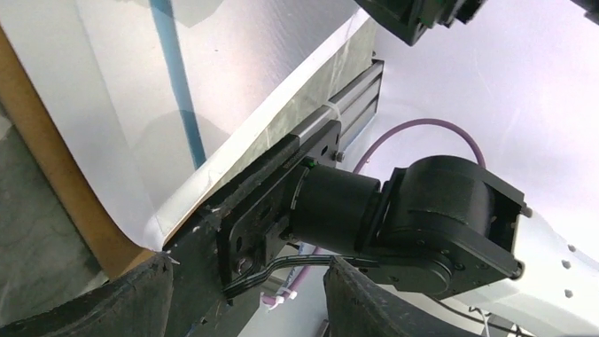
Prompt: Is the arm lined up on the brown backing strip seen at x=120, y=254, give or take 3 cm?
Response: No.

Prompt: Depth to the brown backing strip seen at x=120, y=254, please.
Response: 15.4 cm.

